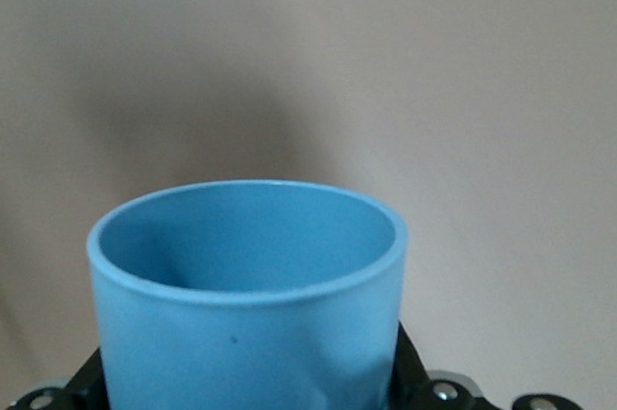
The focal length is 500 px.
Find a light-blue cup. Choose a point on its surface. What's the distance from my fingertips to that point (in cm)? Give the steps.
Where the fingertips would meet: at (261, 349), depth ≈ 16.4 cm
Light-blue cup: at (249, 294), depth ≈ 9.2 cm
Ahead = object depth - fingertip depth = 9.2 - 16.4 = -7.2 cm
Right of the fingertips ≈ 0.2 cm
Down from the fingertips ≈ -3.6 cm
Total distance = √(ahead² + right² + down²) = √((-7.2)² + 0.2² + (-3.6)²) = 8.1 cm
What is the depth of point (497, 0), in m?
0.249
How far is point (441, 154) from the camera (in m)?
0.250
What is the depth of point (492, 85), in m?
0.249
